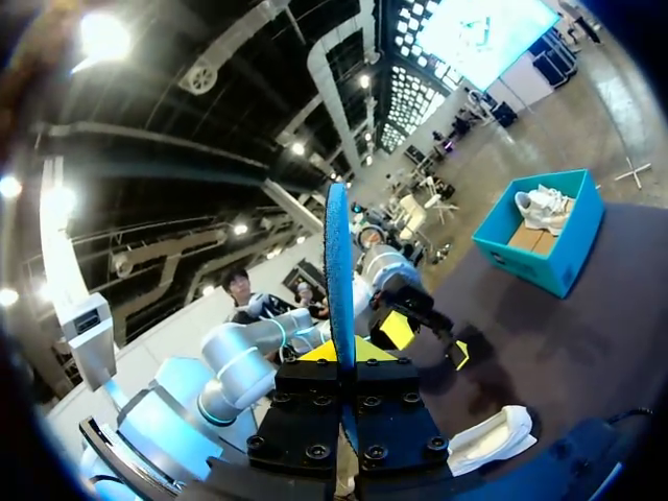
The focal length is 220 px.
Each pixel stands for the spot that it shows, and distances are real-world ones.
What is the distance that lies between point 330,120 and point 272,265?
15.611ft

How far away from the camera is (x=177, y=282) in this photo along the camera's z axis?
4.66 meters

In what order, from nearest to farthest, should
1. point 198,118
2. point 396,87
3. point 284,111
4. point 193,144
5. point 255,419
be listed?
point 255,419 → point 198,118 → point 193,144 → point 284,111 → point 396,87

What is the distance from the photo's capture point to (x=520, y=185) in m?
0.57

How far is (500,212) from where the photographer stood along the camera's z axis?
2.076ft

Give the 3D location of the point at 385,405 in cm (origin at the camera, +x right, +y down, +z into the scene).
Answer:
(1.4, 5.5, 6.7)

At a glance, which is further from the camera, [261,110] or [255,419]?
[261,110]

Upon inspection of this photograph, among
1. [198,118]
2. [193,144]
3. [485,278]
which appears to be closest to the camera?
[485,278]

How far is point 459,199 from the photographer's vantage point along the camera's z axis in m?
3.74

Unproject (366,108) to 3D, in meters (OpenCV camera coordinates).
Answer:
(0.636, -5.185, 6.399)

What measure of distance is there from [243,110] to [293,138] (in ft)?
6.94

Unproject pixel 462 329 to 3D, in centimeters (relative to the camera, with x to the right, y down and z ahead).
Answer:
(35.9, 22.9, 59.9)

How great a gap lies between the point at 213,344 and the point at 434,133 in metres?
7.76

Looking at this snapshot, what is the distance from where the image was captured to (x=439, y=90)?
5.16 meters

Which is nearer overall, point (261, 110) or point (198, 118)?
point (198, 118)

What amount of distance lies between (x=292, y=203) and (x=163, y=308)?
4.66 m

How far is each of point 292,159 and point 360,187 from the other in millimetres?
2386

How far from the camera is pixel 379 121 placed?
669.4cm

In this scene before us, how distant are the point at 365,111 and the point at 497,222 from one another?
768.4 cm

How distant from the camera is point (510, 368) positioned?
13.57 inches

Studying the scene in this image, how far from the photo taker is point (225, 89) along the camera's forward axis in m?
2.85

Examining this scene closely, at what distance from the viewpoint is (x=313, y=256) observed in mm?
6038

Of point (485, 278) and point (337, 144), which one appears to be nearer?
point (485, 278)
